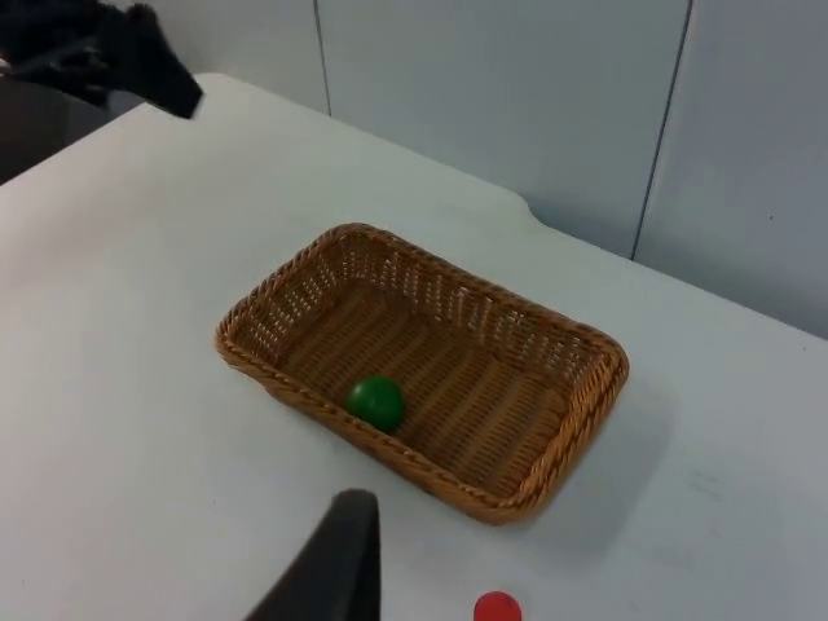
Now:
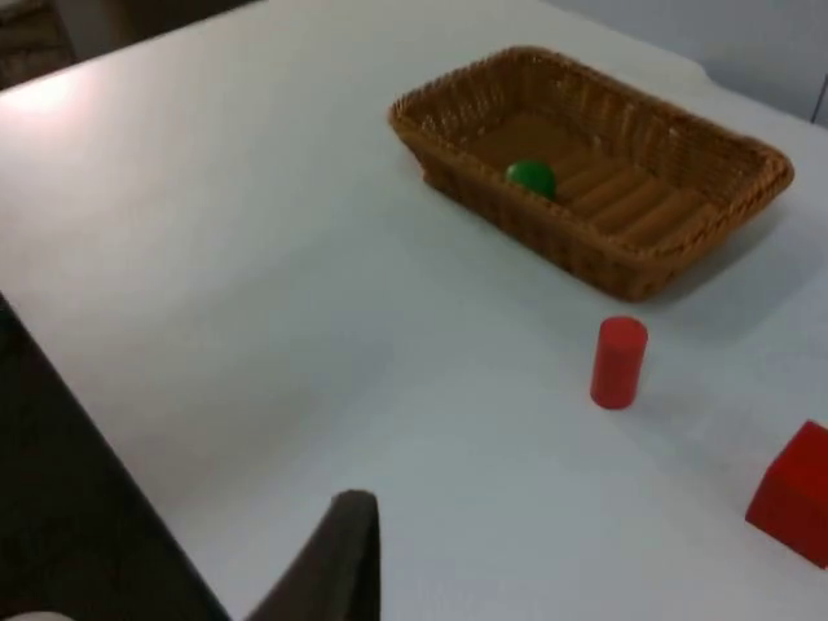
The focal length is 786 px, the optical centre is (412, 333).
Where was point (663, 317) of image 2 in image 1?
[530, 537]
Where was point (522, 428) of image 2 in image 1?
out of view
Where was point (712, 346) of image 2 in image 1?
[580, 568]
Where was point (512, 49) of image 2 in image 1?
[337, 230]
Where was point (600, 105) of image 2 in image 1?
[433, 286]
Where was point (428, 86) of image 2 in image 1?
[256, 292]
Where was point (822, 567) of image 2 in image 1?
out of view
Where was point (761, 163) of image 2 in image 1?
[596, 351]
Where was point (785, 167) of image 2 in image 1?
[620, 360]
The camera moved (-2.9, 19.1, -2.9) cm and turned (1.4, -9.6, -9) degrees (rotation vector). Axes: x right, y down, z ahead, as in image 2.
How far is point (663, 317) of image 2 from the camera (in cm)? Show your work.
In image 1: (530, 537)
Lens distortion: small
Without the rotation = (530, 537) rotated by (-1.4, 9.6, 9) degrees = (633, 593)
Shift in y = 593 - 317 = 276 px
Pixels from centre = 593 - 333 = 260 px
Depth = (focal length * move down - pixels from centre * move ahead) / shift = (786 * 19.1 - 260 * (-2.9)) / 276 = (15012.6 - (-754)) / 276 = 15766.6 / 276 = 57.1 cm
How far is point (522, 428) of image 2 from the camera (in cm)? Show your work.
In image 1: out of view, so can't triangulate
Depth by eye: about 50.3 cm
